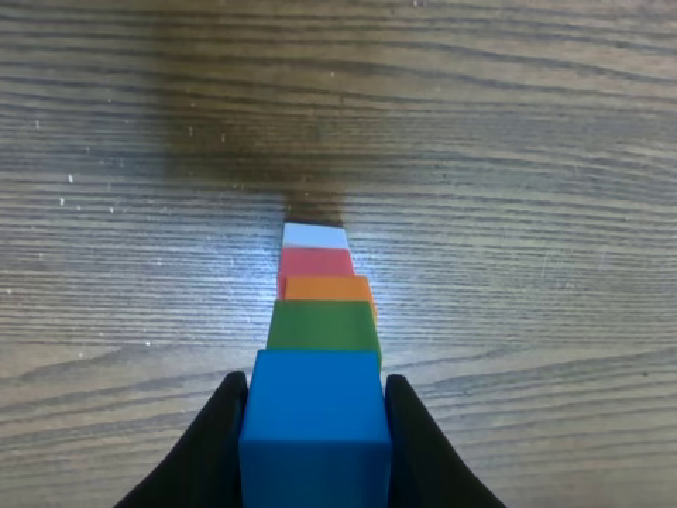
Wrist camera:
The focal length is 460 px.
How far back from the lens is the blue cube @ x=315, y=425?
7.9 cm
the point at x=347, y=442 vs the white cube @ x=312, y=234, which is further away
The white cube @ x=312, y=234
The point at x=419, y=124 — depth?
18.8 cm
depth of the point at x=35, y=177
18.2 cm
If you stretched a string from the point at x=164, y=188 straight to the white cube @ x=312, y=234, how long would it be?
6.4 cm
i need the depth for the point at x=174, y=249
19.6 cm
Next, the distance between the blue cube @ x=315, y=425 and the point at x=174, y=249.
13.9 cm
